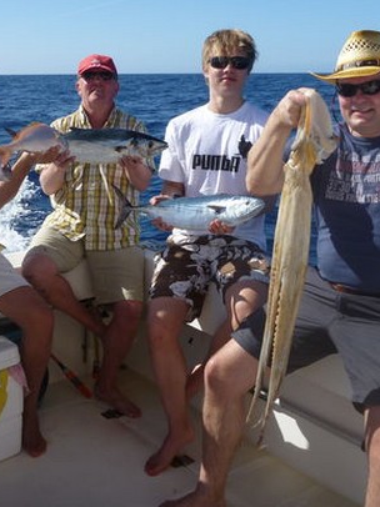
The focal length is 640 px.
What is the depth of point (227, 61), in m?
2.277
